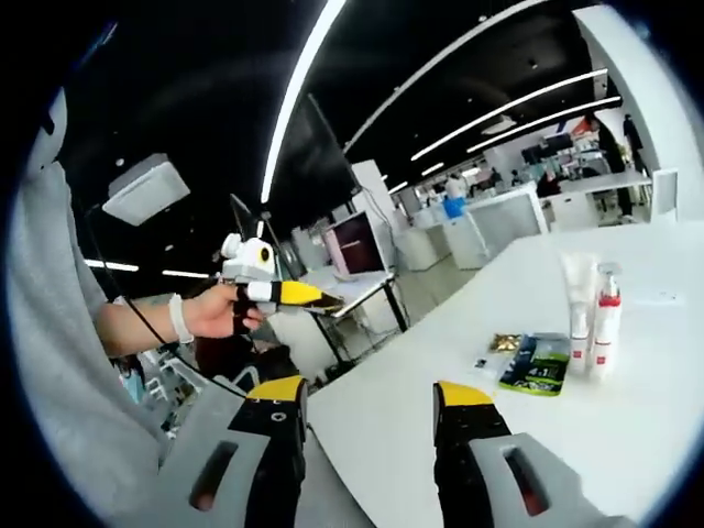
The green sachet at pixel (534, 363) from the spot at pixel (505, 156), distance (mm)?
6320 mm

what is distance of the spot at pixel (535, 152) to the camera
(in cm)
375.2 cm

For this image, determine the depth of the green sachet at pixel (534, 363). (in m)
0.303 m

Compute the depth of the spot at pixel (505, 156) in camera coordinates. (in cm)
464.6 cm

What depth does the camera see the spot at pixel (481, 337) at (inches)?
18.3 in

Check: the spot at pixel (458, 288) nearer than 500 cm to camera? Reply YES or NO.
YES

